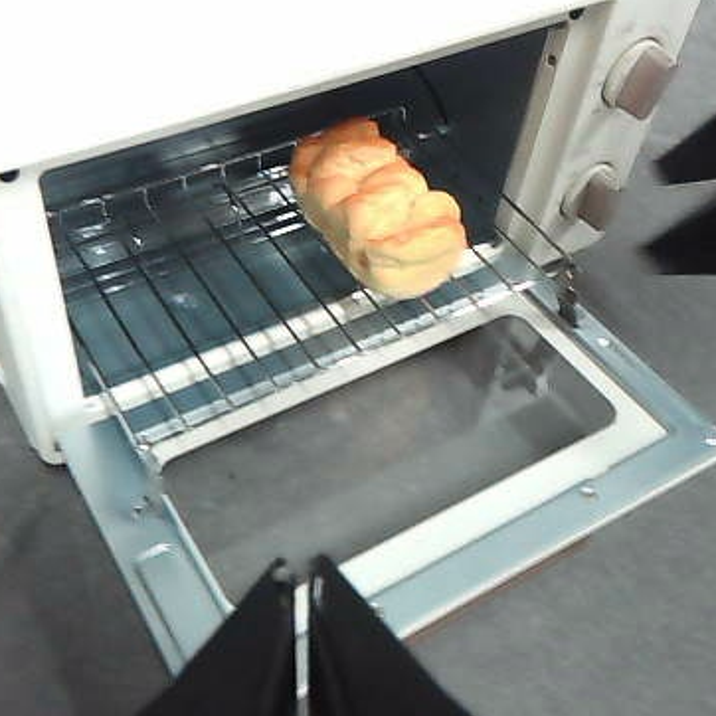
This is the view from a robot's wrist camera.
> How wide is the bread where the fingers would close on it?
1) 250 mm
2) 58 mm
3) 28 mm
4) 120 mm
2
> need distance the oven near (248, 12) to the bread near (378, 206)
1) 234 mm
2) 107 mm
2
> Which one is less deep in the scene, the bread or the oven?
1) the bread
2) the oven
2
